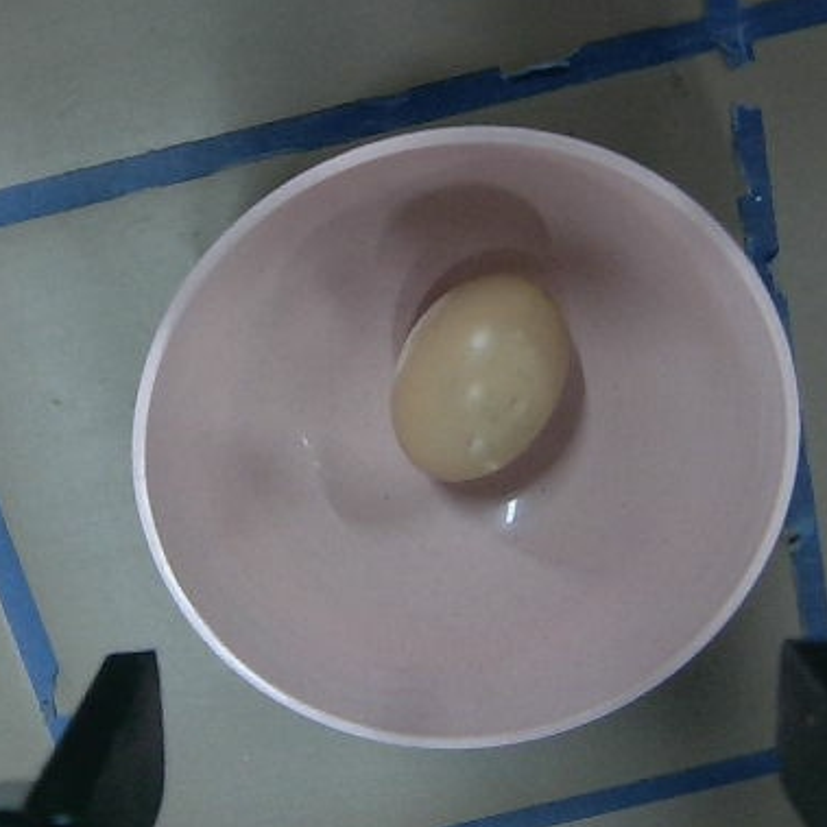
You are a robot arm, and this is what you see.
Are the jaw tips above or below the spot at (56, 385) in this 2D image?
below
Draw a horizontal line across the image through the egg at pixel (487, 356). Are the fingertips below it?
yep
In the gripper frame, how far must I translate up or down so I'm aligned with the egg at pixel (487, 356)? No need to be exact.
up: 4 cm
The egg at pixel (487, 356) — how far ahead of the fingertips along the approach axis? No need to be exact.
roughly 8 cm
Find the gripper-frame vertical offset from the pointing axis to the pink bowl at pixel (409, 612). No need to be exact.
down: 3 cm
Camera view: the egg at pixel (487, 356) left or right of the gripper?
right
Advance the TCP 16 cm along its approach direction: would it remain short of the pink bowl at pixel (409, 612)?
nope
